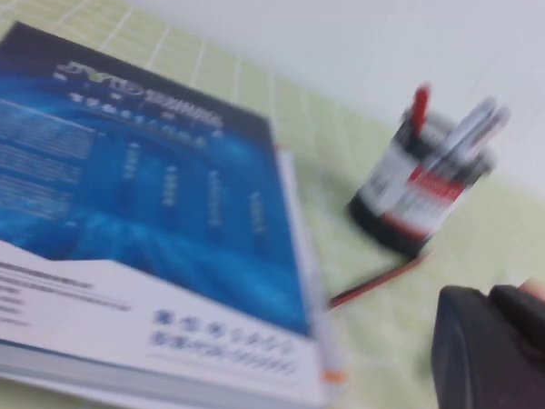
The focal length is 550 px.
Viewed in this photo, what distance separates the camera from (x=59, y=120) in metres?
0.334

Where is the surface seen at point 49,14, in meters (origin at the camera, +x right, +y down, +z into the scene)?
(-0.230, -0.195, 0.573)

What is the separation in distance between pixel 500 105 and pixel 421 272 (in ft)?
1.302

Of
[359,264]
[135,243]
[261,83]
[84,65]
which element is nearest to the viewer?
[135,243]

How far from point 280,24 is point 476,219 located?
0.350 metres

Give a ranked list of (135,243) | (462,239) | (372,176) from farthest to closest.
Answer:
(462,239) → (372,176) → (135,243)

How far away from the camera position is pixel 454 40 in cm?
73.2

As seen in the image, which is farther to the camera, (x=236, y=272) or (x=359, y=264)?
(x=359, y=264)

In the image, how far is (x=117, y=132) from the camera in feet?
1.154

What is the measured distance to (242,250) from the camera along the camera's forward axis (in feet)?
1.023

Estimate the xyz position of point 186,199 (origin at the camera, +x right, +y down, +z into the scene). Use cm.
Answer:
(-5.1, -0.3, 32.7)

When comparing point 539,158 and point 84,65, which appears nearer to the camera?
point 84,65

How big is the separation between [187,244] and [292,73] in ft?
1.678

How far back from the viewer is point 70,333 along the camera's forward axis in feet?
0.720

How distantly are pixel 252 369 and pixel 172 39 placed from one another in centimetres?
52.0

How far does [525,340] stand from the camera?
0.089 m

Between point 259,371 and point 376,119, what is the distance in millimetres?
599

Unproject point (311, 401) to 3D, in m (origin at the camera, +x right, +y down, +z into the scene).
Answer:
(0.018, 0.090, 0.252)

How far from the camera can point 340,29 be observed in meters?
0.727

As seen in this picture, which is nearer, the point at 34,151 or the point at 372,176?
the point at 34,151

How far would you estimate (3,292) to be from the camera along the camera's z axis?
220 millimetres

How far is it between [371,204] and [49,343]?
331 mm

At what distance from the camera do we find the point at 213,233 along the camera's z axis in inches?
12.29
